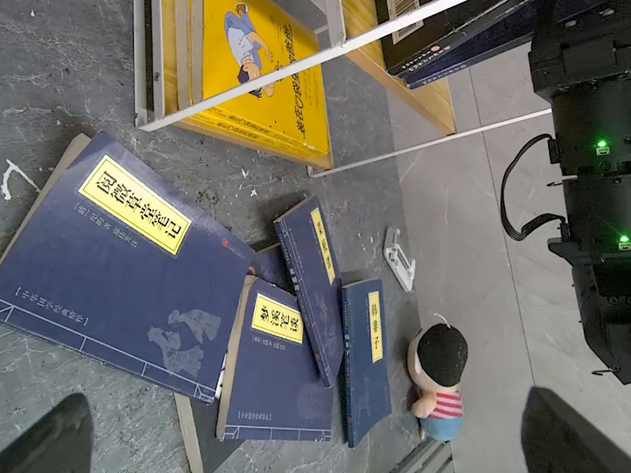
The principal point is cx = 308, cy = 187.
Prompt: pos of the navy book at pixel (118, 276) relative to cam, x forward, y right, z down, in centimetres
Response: (32.1, -14.1, 7.2)

